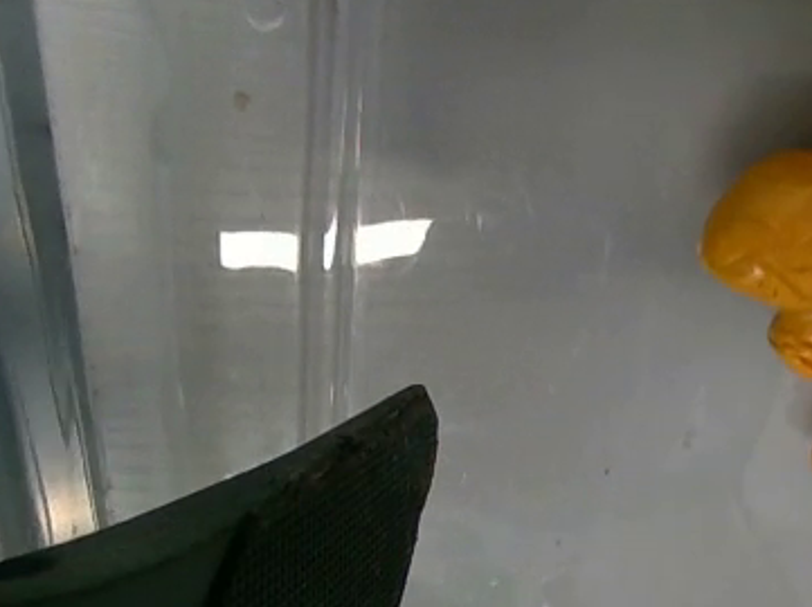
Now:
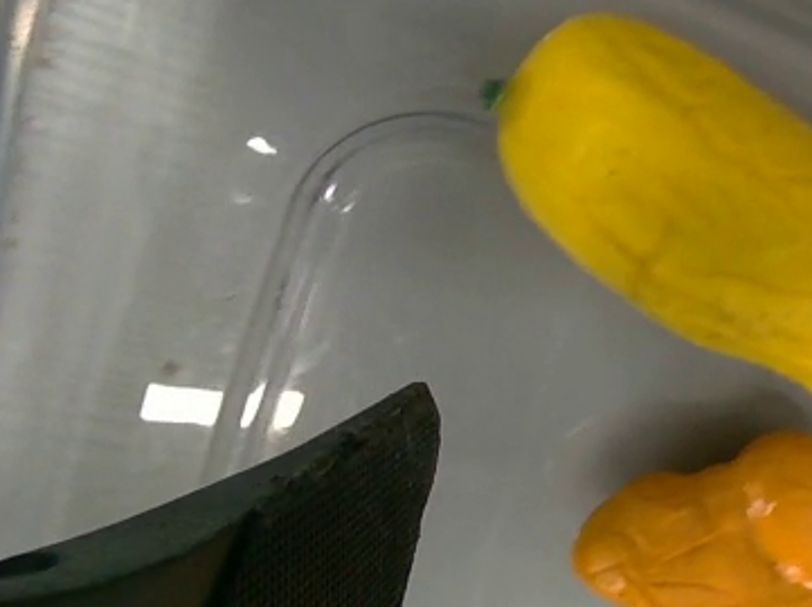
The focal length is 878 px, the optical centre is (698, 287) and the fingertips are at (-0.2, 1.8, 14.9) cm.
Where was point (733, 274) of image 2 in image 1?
out of view
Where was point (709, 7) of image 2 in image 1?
out of view
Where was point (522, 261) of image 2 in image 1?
out of view
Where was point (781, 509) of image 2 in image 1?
out of view
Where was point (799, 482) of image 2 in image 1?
out of view
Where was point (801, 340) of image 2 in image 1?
out of view
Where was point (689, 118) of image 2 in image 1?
out of view
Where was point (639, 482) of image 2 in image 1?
[764, 163]
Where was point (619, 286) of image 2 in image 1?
out of view
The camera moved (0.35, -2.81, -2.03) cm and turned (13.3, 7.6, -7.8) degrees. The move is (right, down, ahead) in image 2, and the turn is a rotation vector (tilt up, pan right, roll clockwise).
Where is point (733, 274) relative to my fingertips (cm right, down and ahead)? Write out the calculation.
Same point in image 1: out of view, so can't triangulate
Depth ~ 15.7 cm
Right of the camera = (x - centre x) * depth / focal length = (733 - 698) * 15.7 / 878 = 0.6 cm
Down from the camera = (y - centre y) * depth / focal length = (274 - 287) * 15.7 / 878 = -0.2 cm
Offset = (right, down, depth) - fingertips = (0.6, -0.2, 15.7) - (-0.2, 1.8, 14.9) = (0.8, -2.0, 0.8) cm
Would the fingertips close on that exact spot? no
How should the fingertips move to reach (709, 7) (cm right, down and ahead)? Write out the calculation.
Same point in image 1: out of view, so can't triangulate
Depth ~ 18.5 cm
Right of the camera = (x - centre x) * depth / focal length = (709 - 698) * 18.5 / 878 = 0.2 cm
Down from the camera = (y - centre y) * depth / focal length = (7 - 287) * 18.5 / 878 = -5.9 cm
Offset = (right, down, depth) - fingertips = (0.2, -5.9, 18.5) - (-0.2, 1.8, 14.9) = (0.4, -7.7, 3.6) cm
Would the fingertips close on that exact spot? no
